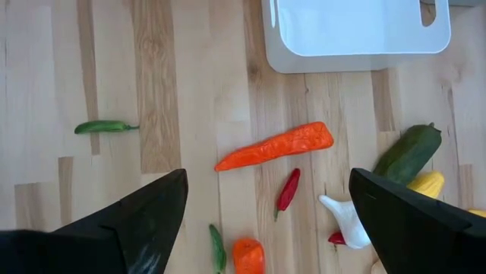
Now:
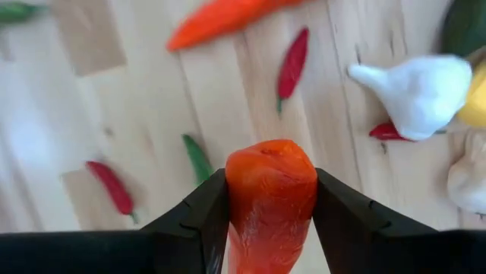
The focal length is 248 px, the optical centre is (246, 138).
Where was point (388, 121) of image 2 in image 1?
[339, 232]
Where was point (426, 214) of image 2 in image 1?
out of view
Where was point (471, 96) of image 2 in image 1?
hidden
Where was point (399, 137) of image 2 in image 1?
[344, 244]
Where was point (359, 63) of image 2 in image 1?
[325, 194]
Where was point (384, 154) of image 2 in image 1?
[335, 252]
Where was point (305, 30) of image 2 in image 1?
[297, 170]
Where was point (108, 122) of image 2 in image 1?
hidden
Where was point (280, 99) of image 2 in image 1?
[277, 209]
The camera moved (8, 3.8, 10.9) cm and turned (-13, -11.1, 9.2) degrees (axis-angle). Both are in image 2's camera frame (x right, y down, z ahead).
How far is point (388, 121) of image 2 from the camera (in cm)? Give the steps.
In image 1: (339, 232)
Lens distortion: small
Corrected for the turn = (339, 232) rotated by (13, 11.1, -9.2) degrees = (402, 158)
Parallax in y = 158 - 121 = 37 px
Pixels from centre = 158 - 138 = 20 px
Depth = (focal length · move down - pixels from centre · move ahead) / parallax = (248 · 3.8 - 20 · 10.9) / 37 = (942.4 - 218) / 37 = 724.4 / 37 = 19.6 cm
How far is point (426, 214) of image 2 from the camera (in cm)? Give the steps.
In image 1: out of view, so can't triangulate
Depth by eye ≈ 21.5 cm
